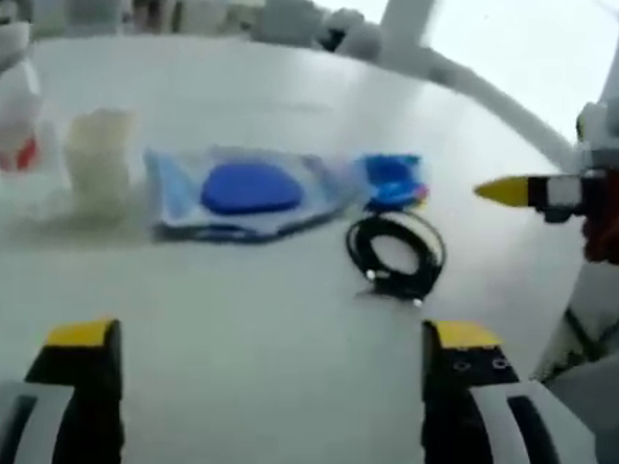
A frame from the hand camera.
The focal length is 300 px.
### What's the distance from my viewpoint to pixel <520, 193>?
Around 0.207 meters

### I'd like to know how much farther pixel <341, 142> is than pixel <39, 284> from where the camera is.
Around 0.324 meters

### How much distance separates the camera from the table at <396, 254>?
Around 0.327 meters

